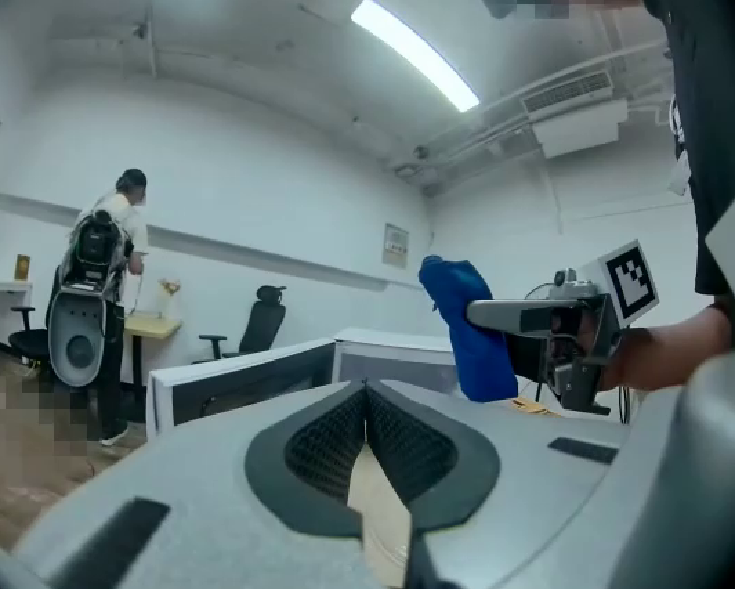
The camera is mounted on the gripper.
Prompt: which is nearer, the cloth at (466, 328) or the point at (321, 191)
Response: cloth at (466, 328)

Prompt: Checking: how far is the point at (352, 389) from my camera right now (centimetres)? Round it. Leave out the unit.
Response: 10

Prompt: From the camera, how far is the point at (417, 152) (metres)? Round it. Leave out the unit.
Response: 2.04

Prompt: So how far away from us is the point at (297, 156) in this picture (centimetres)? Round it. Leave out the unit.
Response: 189

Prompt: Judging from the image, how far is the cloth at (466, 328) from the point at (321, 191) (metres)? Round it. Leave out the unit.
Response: 2.29

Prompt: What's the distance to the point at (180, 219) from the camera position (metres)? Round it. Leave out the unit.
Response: 1.33

